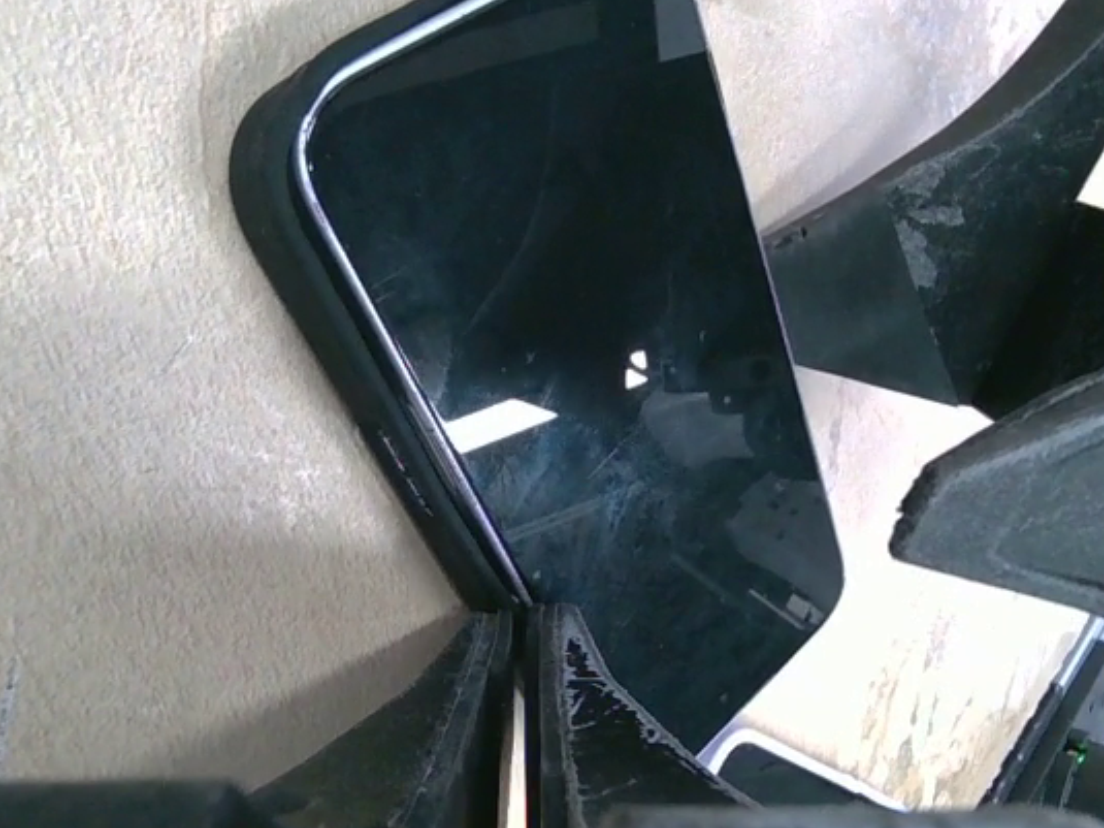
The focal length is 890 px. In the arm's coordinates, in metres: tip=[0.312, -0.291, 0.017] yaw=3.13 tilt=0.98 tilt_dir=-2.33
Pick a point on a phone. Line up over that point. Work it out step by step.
Phone: pixel (494, 209)
Going straight down, the gripper lands at: (482, 610)
Error right in the picture ≈ -0.012 m
Error up in the picture ≈ 0.065 m
Picture right, in the arm's axes = (cos(yaw), sin(yaw)) = (cos(3.13), sin(3.13)) = (-1.000, 0.012)
Picture up, in the arm's axes = (-sin(yaw), cos(yaw)) = (-0.012, -1.000)
Move = error right * picture right + error up * picture up = -0.012 * (-1.000, 0.012) + 0.065 * (-0.012, -1.000) = (0.011, -0.065) m
New position = tip + move = (0.312, -0.291) + (0.011, -0.065) = (0.323, -0.356) m
Length of the move = sqrt(0.011^2 + (-0.065)^2) = 0.066 m
Lined up before the move (within 0.02 m)? 0.066 >= 0.02, so no
